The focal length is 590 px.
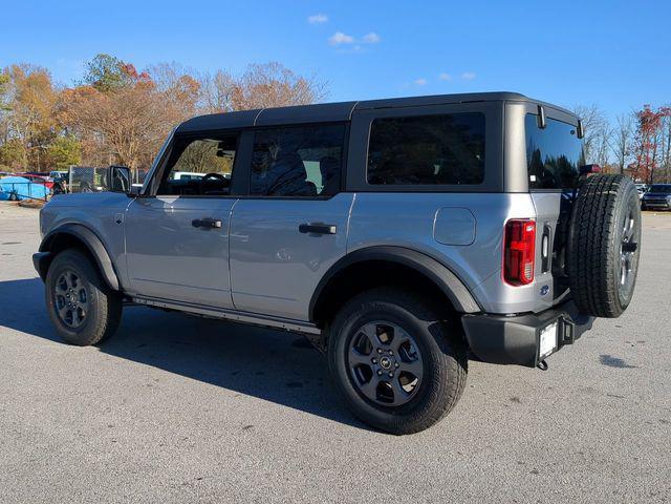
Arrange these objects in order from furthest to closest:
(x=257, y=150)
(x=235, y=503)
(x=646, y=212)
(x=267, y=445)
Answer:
(x=646, y=212) → (x=257, y=150) → (x=267, y=445) → (x=235, y=503)

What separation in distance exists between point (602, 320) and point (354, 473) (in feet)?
14.4

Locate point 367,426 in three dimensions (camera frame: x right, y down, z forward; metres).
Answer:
(0.20, 1.09, 3.68)

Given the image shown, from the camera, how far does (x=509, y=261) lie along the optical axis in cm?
318

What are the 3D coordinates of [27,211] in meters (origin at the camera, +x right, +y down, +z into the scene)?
(-12.80, -1.68, 24.44)

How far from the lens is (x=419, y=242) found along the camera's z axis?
11.1 ft

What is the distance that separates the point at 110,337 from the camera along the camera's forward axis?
555cm

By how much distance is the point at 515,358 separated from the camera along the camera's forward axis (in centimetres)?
325

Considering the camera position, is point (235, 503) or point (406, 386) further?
point (406, 386)

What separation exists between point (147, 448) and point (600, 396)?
120 inches

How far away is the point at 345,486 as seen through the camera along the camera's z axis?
2.96m

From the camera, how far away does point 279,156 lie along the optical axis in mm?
4152

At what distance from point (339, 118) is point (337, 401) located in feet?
6.35

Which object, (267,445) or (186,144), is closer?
(267,445)

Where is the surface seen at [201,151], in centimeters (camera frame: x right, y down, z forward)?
(-110, -82, 483)

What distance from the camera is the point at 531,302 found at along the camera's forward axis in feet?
10.9

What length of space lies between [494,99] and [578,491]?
2.10m

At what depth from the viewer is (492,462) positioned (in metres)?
3.20

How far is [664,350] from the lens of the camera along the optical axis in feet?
17.3

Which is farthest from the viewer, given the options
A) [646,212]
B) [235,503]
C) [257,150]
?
[646,212]

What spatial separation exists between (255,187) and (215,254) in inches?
22.7

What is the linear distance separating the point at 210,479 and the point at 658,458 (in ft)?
7.93

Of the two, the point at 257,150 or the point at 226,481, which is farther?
the point at 257,150
